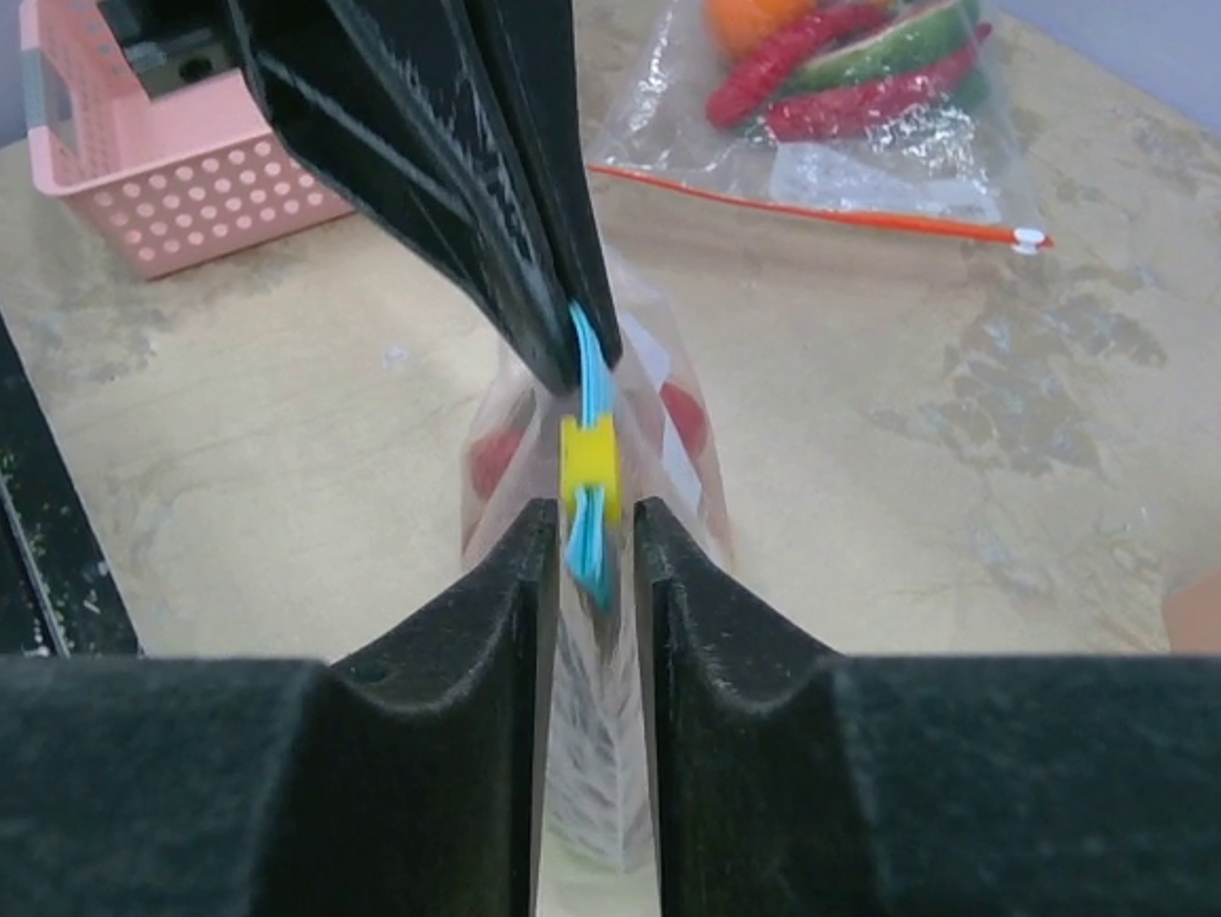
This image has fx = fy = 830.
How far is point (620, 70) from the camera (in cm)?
59.7
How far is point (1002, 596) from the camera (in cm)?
38.7
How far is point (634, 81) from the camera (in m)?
0.59
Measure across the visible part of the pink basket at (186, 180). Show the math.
Real span ≈ 19.8 cm
Edge pixels: (21, 32), (266, 239)
Span in pixels = √((266 - 21)² + (239 - 32)²) = 321 px
